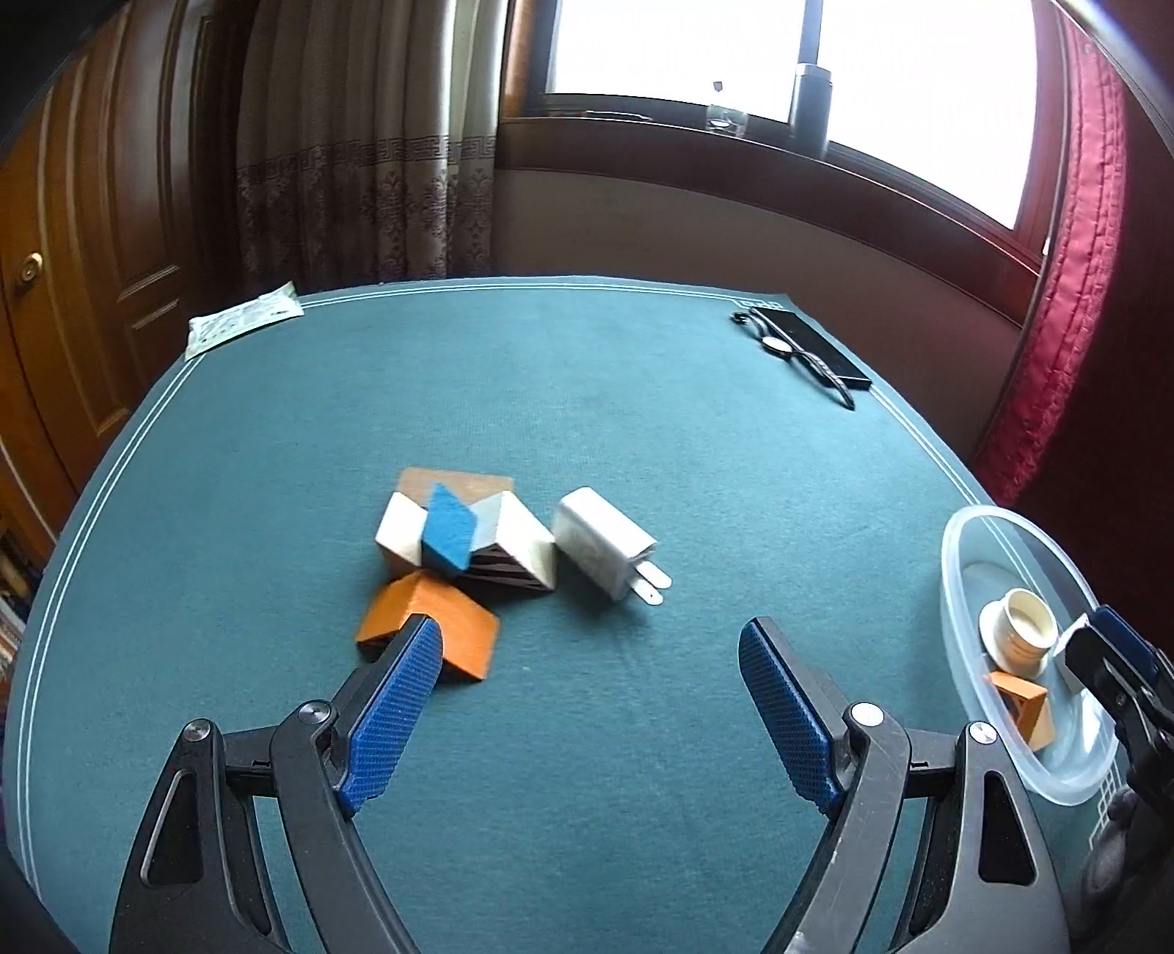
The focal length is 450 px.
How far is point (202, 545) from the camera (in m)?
0.184
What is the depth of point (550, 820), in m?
0.130
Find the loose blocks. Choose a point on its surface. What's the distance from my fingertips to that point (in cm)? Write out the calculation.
Where the fingertips would meet: pixel (586, 615), depth ≈ 13.1 cm
Loose blocks: pixel (456, 558), depth ≈ 17.0 cm
Ahead = object depth - fingertip depth = 17.0 - 13.1 = 3.9 cm
Right of the fingertips ≈ -5.1 cm
Down from the fingertips ≈ -1.1 cm
Distance = √(ahead² + right² + down²) = √(3.9² + (-5.1)² + (-1.1)²) = 6.5 cm
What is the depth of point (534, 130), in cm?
63.0
